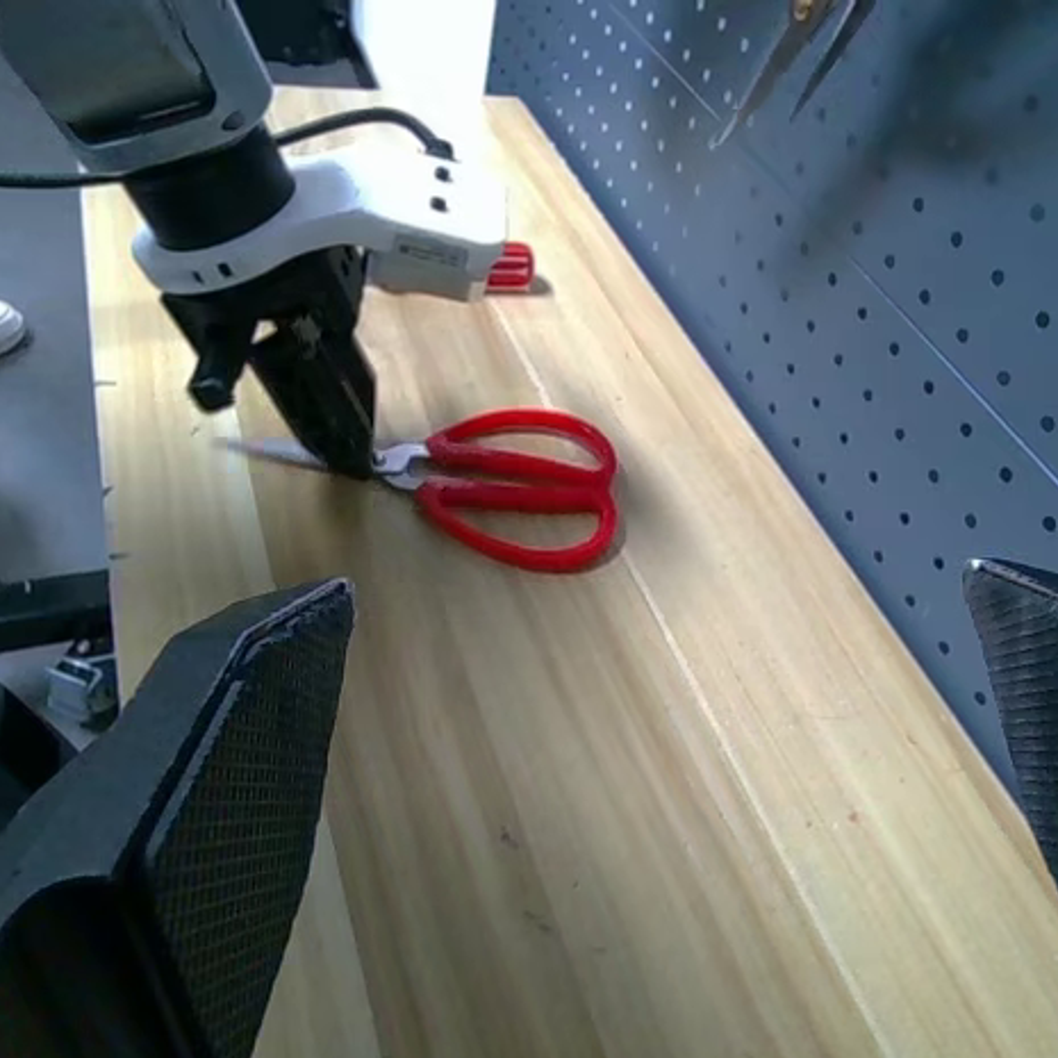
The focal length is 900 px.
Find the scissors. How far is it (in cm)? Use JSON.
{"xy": [483, 478], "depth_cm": 39.3}
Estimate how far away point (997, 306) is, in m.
0.32
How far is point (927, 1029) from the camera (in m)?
0.27
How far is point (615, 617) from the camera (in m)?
0.35
